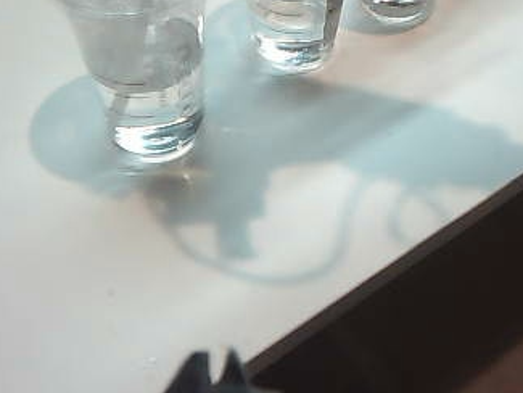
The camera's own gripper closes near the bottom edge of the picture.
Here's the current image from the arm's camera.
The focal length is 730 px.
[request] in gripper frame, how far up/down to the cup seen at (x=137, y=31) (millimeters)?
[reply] down 87 mm
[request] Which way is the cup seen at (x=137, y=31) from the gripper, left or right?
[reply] left
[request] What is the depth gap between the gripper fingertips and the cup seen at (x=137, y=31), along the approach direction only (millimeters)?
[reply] about 301 mm
